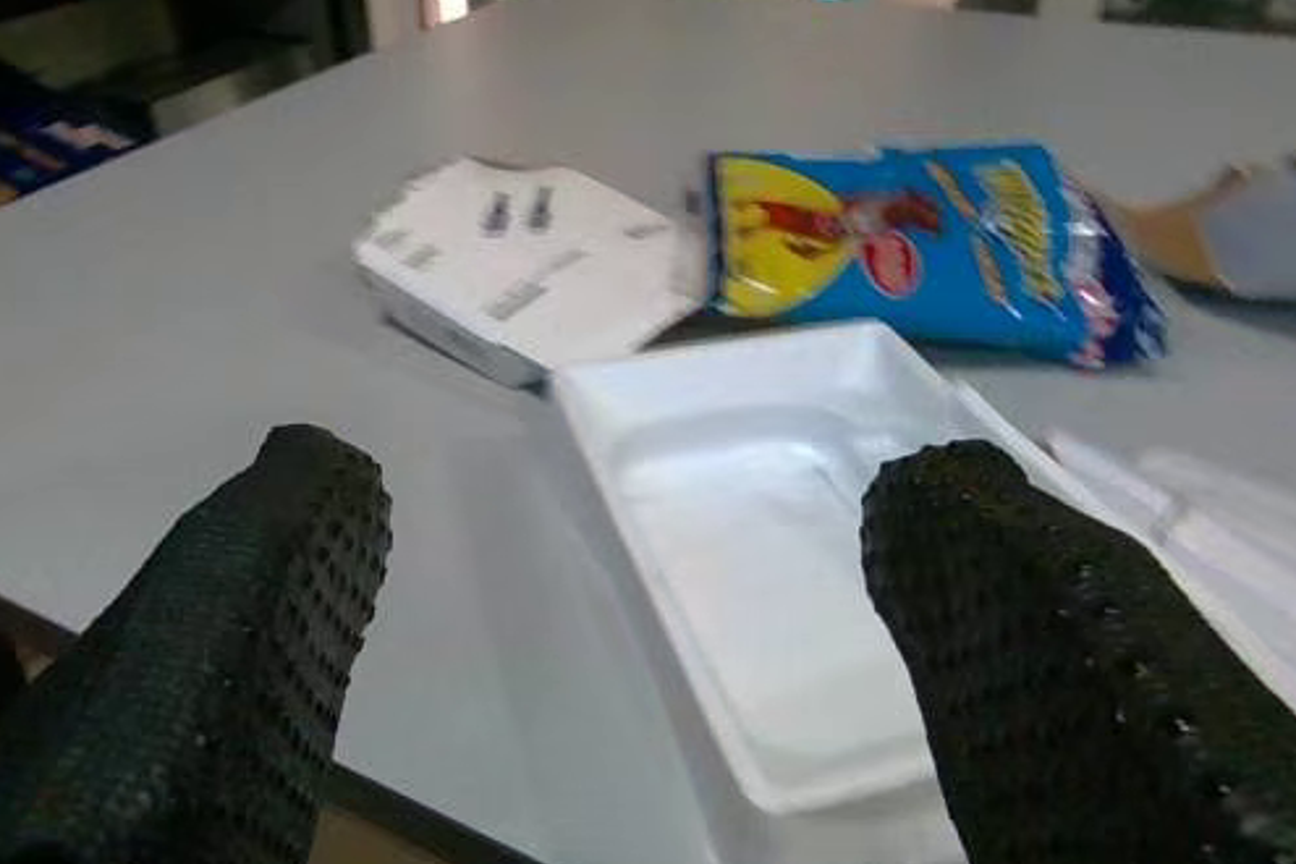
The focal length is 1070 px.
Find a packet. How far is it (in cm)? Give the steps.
Position in the image: (970, 244)
Edge pixels: (711, 205), (1131, 266)
Size in the image = √((1131 − 711)² + (266 − 205)²) = 424 px
Real size ≈ 14.0 cm
Distance from the camera = focal length × real size / size in the image = 1070 × 14.0 / 424 = 35.3 cm
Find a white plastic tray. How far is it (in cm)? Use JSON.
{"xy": [731, 451], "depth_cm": 30.2}
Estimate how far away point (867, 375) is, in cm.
30.5
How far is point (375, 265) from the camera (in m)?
0.36
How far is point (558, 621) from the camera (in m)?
0.26
